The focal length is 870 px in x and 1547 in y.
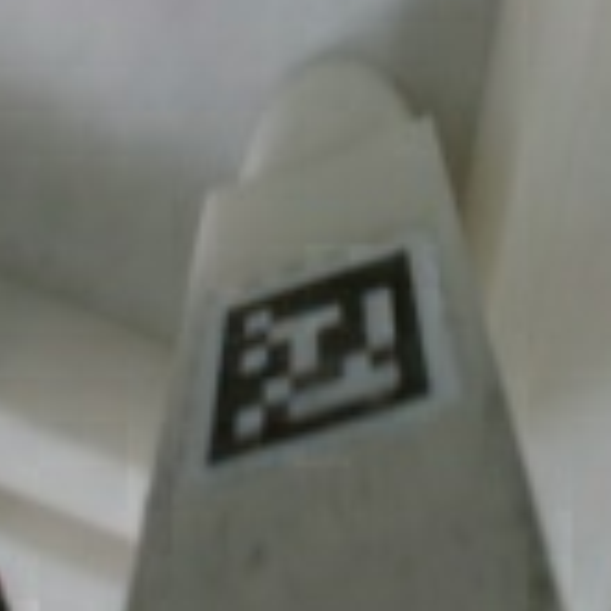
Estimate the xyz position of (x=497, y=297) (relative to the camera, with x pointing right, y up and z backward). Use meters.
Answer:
(0.026, 0.001, -0.120)

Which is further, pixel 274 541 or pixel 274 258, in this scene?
pixel 274 258

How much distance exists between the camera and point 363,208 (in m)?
0.104

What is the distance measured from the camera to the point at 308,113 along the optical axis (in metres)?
0.131

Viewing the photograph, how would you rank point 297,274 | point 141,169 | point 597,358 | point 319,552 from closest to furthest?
point 319,552 → point 297,274 → point 597,358 → point 141,169

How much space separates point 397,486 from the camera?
70mm

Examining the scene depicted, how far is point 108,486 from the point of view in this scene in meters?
0.126

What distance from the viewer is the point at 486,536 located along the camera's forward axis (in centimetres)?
6.3

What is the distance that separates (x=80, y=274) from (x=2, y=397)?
0.023 metres

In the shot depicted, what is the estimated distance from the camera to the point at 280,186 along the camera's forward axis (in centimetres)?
11.4

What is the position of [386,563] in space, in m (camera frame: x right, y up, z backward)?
(0.006, -0.010, -0.064)

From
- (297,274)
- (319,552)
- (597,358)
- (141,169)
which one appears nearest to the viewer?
(319,552)

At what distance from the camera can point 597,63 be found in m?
0.113

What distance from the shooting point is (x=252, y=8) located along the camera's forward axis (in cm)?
13.7

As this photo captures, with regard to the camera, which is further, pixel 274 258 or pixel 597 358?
pixel 597 358

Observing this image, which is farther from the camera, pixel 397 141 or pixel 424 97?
pixel 424 97

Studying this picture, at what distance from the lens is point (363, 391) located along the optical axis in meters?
0.079

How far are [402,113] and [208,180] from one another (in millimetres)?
33

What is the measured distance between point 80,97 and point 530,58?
71 millimetres

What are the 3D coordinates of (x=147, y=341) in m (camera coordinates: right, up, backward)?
(-0.026, -0.003, -0.147)

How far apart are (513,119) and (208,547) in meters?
0.065
